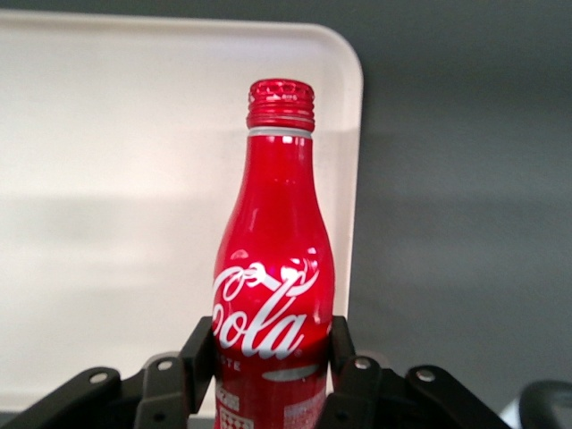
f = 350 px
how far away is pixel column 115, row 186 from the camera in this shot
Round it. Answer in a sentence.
It's about 24 centimetres away.
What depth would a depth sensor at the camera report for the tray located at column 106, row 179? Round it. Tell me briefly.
Roughly 24 centimetres.
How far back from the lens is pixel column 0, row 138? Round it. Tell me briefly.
Close to 23 centimetres.
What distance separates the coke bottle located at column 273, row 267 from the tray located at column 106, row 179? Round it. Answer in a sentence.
I get 17 centimetres.
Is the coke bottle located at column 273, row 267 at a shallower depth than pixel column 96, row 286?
Yes.
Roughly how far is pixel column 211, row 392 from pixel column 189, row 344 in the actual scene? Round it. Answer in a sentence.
They're about 15 centimetres apart.
